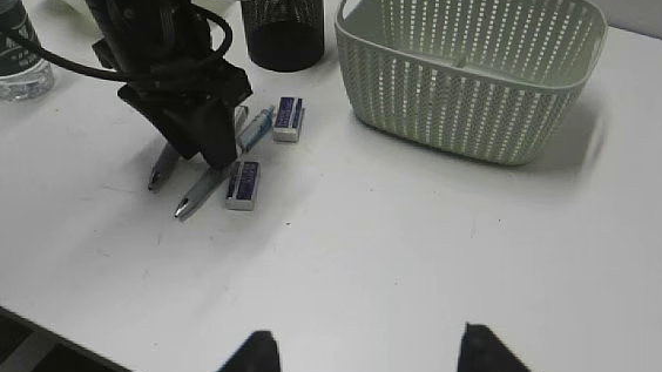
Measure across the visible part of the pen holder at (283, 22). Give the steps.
Actual span: about 7.3 cm
Edge pixels: (245, 32), (323, 32)
Span in the image = 323 - 245 = 78 px
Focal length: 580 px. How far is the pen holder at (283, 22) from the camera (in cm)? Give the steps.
Depth = focal length * actual span / span in the image = 580 * 7.3 / 78 = 54.3 cm
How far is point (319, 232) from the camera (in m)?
0.438
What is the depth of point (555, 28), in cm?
51.1
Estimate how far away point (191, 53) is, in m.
0.379
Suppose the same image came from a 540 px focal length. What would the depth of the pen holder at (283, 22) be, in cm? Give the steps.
Depth = focal length * actual span / span in the image = 540 * 7.3 / 78 = 50.5 cm
